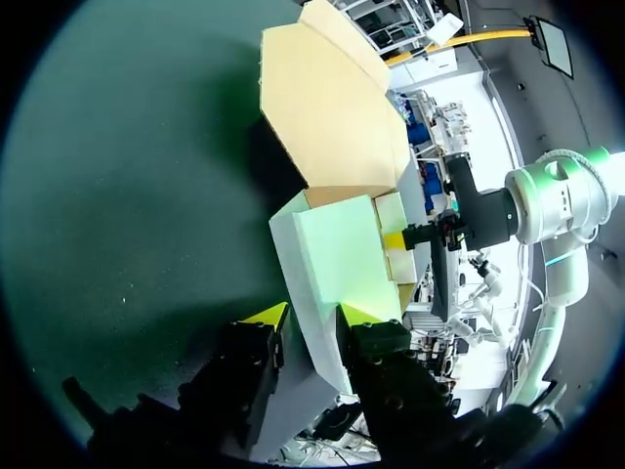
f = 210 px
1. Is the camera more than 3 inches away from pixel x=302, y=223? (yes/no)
yes
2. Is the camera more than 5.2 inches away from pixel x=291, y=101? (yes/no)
no
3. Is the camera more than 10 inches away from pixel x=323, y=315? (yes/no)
no
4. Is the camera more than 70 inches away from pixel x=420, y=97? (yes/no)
yes
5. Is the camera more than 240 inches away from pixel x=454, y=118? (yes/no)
no
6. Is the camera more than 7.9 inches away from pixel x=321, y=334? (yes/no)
no
